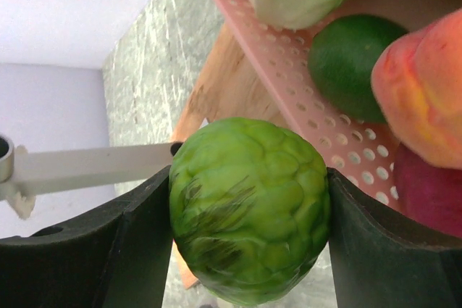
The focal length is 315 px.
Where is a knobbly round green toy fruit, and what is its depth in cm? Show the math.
Location: (249, 170)
Edges: (169, 211), (330, 211)
Size in the image = 330 - 169 = 161 px
True size ~ 5.8 cm
Distance = focal length * true size / size in the image = 315 * 5.8 / 161 = 11.3 cm
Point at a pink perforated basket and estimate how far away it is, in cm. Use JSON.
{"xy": [293, 76], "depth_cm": 22.8}
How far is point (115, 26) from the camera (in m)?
0.70
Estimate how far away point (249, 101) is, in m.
0.35
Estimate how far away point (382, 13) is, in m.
0.22
